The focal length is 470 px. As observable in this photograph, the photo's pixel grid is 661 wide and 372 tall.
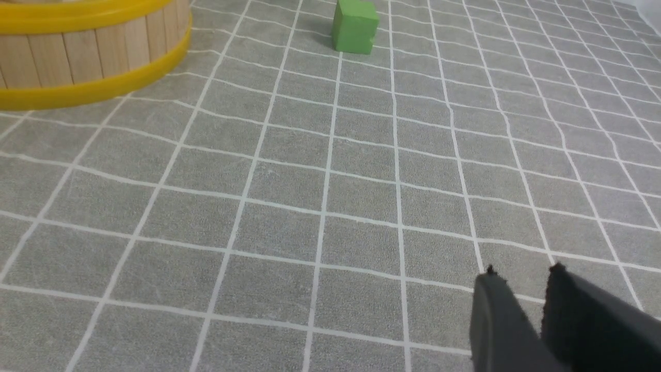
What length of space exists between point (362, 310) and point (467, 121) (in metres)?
0.216

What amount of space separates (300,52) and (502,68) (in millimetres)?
208

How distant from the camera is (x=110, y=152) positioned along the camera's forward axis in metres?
0.285

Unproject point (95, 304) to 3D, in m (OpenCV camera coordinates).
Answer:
(-0.112, 0.050, 0.216)

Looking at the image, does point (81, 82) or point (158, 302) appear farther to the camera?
point (81, 82)

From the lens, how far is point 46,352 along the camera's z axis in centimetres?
19.7

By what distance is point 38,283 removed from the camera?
218 mm

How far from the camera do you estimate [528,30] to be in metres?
0.566

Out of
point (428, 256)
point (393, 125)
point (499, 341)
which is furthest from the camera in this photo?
point (393, 125)

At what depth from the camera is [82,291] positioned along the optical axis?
0.219 metres

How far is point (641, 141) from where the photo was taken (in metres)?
0.424

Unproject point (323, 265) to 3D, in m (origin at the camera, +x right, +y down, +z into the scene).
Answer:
(-0.009, 0.039, 0.256)

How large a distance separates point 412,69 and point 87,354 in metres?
0.350

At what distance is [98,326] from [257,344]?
0.070 metres

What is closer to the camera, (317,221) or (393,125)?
(317,221)

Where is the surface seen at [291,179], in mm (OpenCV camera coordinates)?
(-31, -10, 300)

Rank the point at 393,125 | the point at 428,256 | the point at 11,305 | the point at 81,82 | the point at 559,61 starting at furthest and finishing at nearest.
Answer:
the point at 559,61
the point at 393,125
the point at 81,82
the point at 428,256
the point at 11,305

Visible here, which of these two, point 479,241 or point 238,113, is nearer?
point 479,241

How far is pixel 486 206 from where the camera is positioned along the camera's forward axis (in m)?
0.318

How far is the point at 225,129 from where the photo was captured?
32.3 cm

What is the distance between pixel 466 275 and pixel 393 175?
8.7 centimetres

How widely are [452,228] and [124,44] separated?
0.245 metres

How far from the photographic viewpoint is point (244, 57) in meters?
0.397
